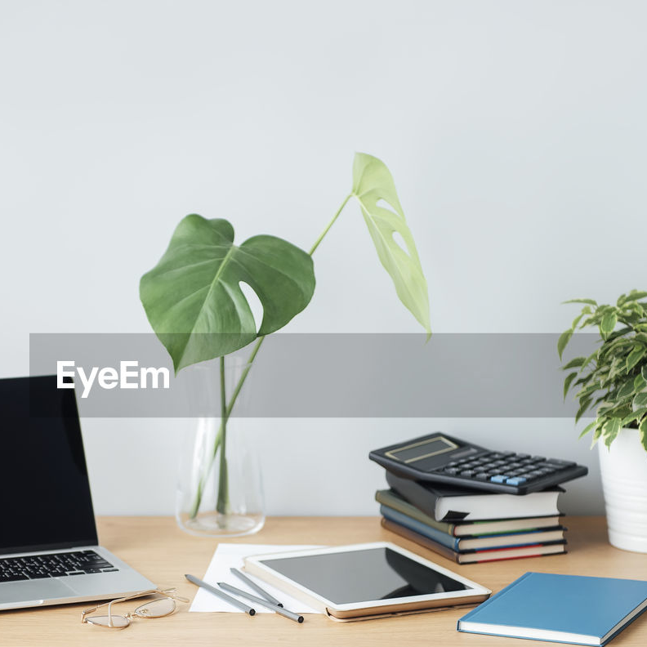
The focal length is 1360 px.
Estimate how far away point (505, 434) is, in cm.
166.0
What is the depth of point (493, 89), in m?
1.61
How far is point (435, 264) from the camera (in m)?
1.63
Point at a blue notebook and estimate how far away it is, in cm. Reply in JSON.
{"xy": [563, 609], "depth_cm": 127.4}
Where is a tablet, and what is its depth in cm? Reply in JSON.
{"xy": [364, 579], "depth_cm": 136.1}
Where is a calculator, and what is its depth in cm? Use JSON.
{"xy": [473, 465], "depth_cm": 151.2}
